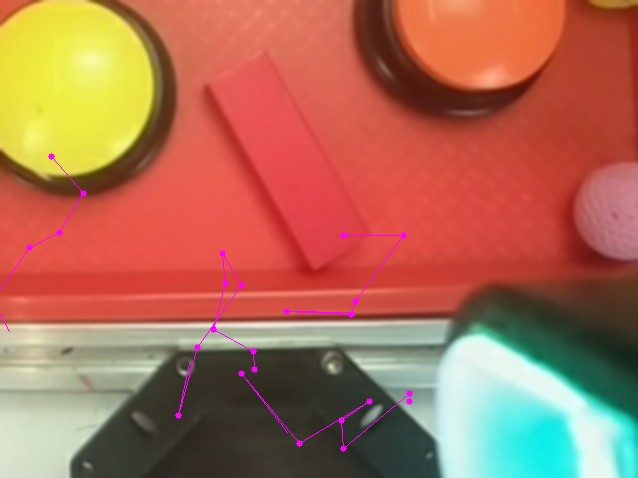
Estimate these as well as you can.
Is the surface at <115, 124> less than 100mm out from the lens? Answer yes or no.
No.
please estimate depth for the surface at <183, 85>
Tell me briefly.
Approximately 294mm.
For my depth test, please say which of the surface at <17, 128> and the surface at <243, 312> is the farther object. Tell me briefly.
the surface at <243, 312>
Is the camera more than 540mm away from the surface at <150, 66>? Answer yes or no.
No.
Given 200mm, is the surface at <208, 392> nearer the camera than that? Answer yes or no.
No.
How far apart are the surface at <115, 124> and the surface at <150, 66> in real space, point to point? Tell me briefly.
It's about 27mm.
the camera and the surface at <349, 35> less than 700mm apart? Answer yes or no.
Yes.
